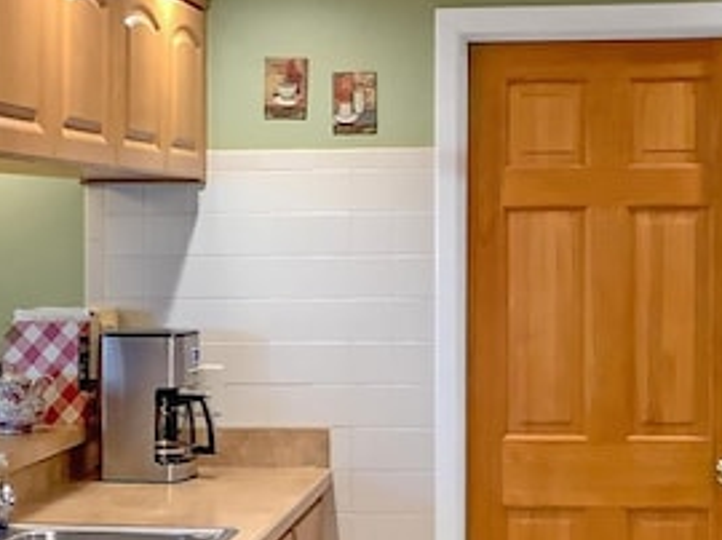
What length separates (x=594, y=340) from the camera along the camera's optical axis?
3.92m

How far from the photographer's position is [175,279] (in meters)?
4.00

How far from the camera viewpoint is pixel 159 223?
13.1 ft

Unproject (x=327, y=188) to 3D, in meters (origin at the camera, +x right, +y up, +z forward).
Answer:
(-0.09, 0.21, 3.95)

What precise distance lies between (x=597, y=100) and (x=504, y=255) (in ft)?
1.53

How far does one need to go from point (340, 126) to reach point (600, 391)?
3.15 ft

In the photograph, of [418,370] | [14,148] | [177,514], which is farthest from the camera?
[418,370]

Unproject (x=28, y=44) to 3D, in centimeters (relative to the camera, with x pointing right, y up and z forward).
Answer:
(-60, 41, 280)

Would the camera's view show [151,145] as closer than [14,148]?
No

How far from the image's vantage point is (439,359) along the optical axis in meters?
3.89

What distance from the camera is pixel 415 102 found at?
12.8 feet

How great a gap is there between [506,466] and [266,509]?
0.87 meters

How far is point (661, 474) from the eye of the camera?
389 cm

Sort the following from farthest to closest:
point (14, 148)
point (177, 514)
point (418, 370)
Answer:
point (418, 370) > point (177, 514) > point (14, 148)

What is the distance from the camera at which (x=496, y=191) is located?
396 centimetres

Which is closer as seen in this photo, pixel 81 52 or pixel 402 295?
pixel 81 52

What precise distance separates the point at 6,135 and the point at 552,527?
1.90m

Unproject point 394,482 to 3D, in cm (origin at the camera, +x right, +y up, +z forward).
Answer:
(9, -55, 391)

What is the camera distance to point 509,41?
394 centimetres

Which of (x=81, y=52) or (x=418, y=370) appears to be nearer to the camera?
(x=81, y=52)

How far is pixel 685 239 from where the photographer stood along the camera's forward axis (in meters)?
3.89

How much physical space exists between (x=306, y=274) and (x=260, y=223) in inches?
7.0

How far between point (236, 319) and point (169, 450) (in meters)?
0.45
